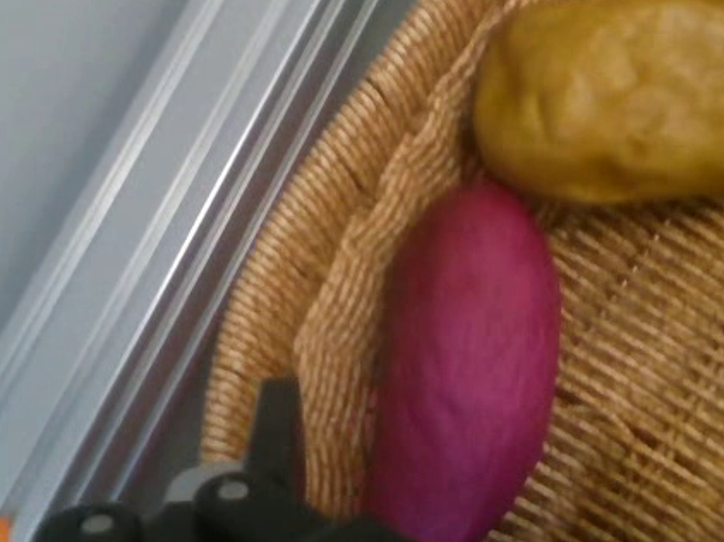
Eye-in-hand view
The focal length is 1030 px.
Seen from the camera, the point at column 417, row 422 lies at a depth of 25 cm.
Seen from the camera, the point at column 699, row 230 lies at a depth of 29 cm.
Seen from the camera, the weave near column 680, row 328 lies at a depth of 29 cm.
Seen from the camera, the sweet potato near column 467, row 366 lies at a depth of 25 cm.
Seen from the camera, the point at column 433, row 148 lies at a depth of 29 cm.
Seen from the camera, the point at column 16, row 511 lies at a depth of 33 cm.
